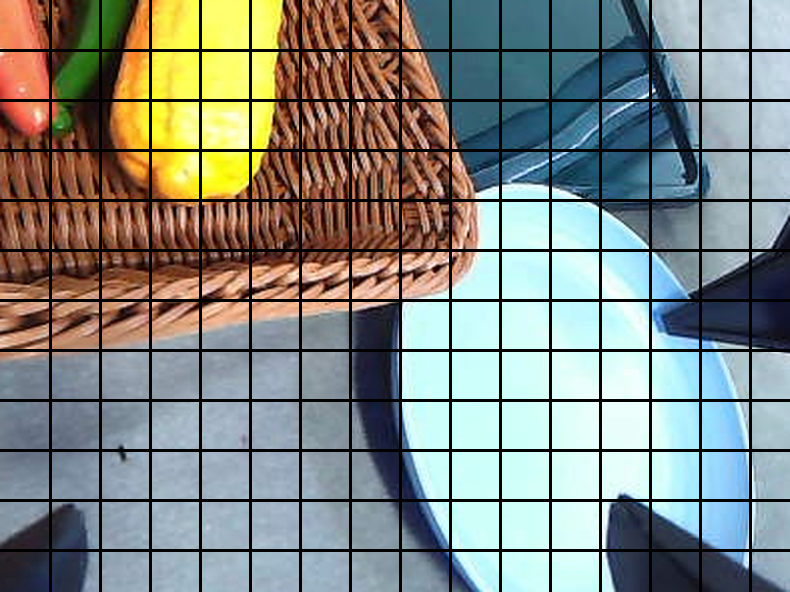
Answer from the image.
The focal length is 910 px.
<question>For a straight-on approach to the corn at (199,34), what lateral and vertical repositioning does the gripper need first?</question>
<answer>left by 4.6 centimeters and up by 5.1 centimeters</answer>
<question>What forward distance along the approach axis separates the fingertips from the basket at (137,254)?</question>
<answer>17.6 centimeters</answer>
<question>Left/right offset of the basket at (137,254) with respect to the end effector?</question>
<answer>left by 7.0 centimeters</answer>
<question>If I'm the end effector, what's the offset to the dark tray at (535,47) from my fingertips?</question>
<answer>right by 9.7 centimeters, up by 3.0 centimeters and forward by 39.5 centimeters</answer>
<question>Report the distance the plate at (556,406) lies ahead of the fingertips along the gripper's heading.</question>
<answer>24.9 centimeters</answer>
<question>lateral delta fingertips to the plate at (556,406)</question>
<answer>right by 8.8 centimeters</answer>
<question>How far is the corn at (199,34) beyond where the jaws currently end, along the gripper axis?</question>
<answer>17.9 centimeters</answer>
